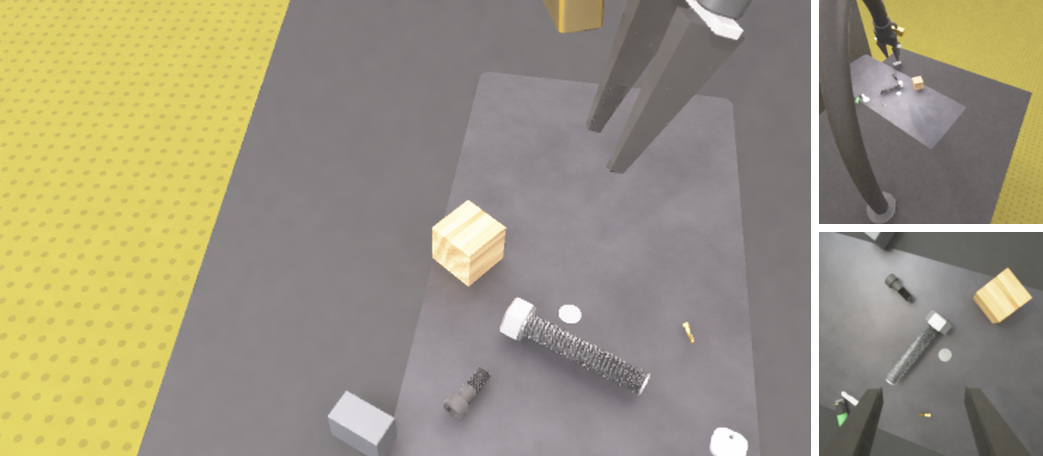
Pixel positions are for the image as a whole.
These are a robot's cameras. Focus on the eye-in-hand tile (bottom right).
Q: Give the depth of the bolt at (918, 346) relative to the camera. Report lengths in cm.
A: 27.1 centimetres.
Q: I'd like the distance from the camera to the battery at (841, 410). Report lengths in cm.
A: 30.1 centimetres.
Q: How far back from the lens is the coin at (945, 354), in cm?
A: 28.7 centimetres.
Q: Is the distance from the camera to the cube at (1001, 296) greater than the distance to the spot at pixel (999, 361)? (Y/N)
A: N.
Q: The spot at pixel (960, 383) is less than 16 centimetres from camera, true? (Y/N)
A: N.
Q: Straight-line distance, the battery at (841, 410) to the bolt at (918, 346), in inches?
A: 6.3 inches.
